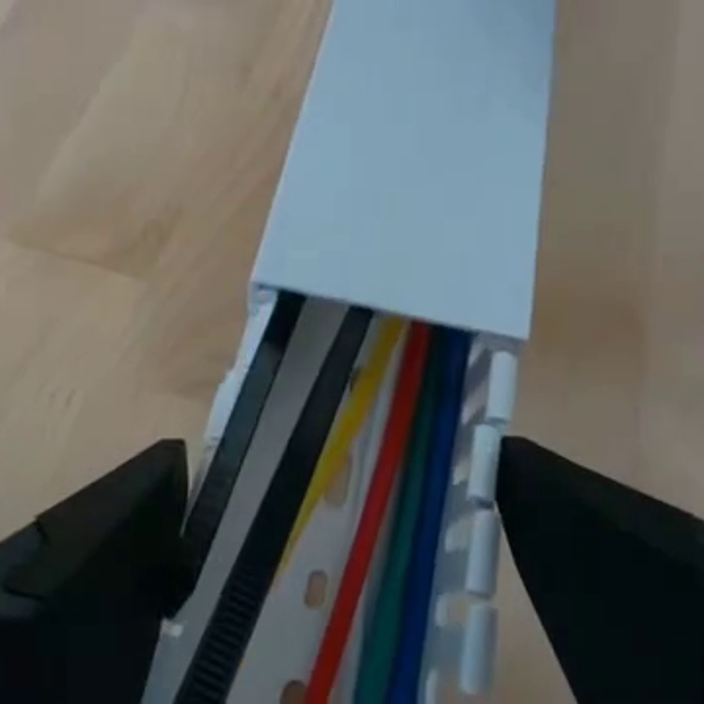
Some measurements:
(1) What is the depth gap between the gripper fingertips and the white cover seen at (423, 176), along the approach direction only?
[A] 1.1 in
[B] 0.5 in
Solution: A
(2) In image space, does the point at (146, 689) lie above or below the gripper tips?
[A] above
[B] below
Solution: B
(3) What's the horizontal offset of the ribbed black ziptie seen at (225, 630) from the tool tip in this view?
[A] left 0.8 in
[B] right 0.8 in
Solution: A
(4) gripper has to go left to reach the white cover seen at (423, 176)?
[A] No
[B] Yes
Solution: A
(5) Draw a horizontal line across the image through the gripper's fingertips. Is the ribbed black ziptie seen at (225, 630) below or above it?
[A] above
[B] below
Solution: B
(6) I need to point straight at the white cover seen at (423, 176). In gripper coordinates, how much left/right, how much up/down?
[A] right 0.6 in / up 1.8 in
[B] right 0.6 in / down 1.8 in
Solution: A
